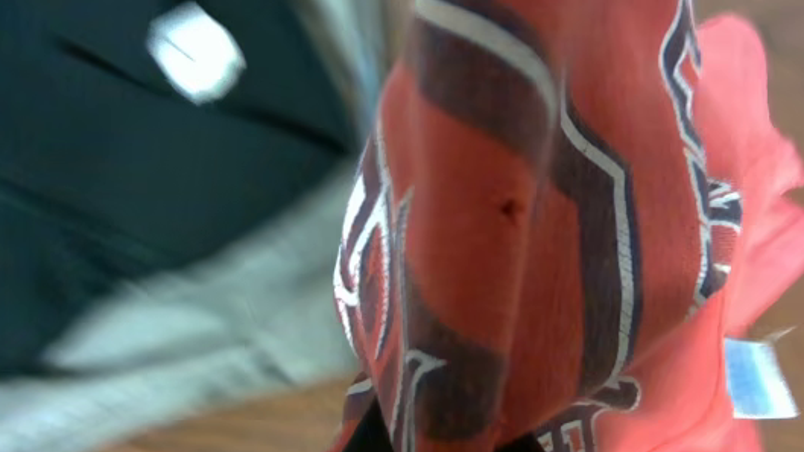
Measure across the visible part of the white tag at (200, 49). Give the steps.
Real size ≈ 4.9 cm
Endpoints: (166, 74), (227, 31)
Size in pixels = √((227 − 166)² + (74 − 31)²) = 75 px
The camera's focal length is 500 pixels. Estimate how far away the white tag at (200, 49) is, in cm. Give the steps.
Distance from the camera = focal length × real size ÷ size in pixels = 500 × 4.9 ÷ 75 = 32.7 cm
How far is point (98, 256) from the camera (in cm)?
28.3
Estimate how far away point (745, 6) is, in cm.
32.2
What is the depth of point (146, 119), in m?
0.312
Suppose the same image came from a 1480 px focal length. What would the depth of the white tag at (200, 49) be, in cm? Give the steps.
Distance from the camera = focal length × real size ÷ size in pixels = 1480 × 4.9 ÷ 75 = 96.7 cm
